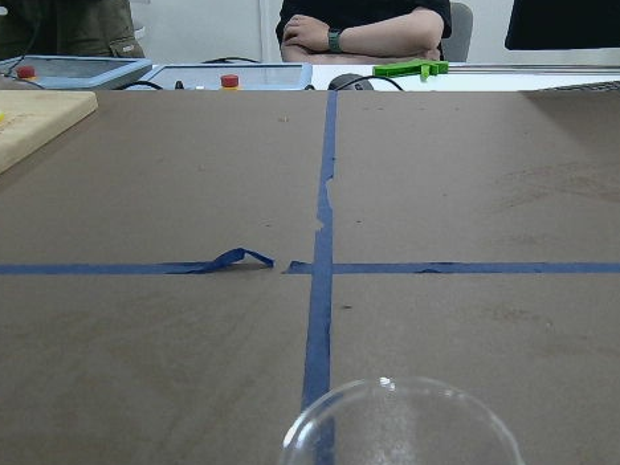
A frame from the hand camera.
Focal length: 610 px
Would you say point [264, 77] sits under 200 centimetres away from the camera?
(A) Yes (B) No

(A)

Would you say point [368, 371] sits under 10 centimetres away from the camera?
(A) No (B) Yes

(A)

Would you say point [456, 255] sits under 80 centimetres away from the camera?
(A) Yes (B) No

(A)

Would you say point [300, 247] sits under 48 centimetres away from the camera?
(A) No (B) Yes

(B)

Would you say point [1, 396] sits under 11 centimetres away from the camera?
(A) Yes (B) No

(B)

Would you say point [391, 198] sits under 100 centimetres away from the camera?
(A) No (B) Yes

(B)

